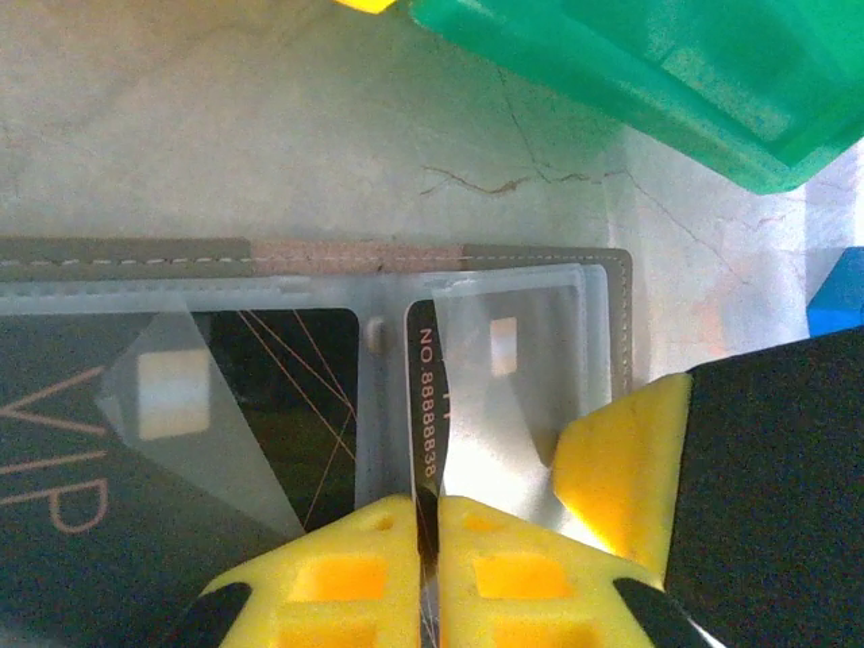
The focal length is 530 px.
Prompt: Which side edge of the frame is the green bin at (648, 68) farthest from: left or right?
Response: Left

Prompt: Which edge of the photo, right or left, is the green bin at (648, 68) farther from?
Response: Left

